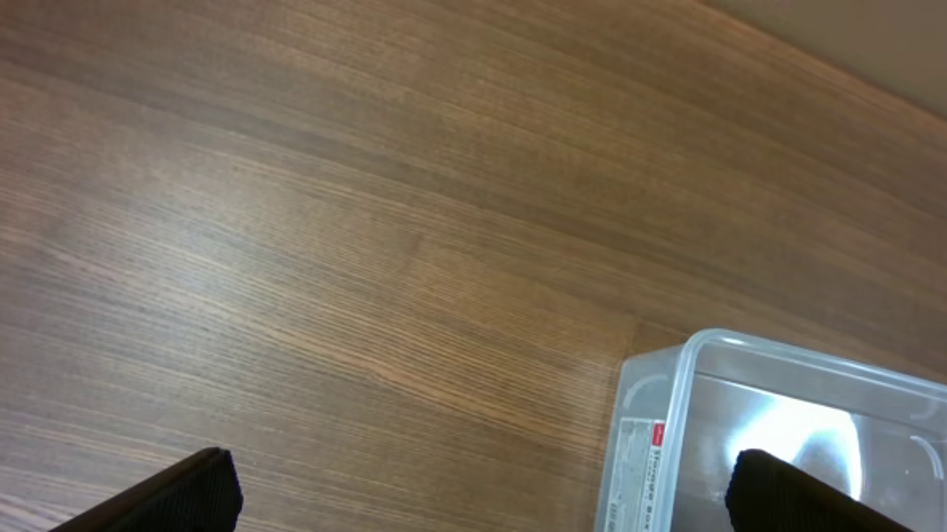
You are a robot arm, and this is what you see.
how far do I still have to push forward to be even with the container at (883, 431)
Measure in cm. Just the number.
23.9

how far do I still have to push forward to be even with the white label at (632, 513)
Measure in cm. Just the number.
12.9

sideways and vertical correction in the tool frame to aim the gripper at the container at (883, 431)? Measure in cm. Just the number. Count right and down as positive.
(30.6, 20.1)

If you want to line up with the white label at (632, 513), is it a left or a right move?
right

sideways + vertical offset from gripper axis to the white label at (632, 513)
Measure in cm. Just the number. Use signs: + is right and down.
(7.9, 16.1)

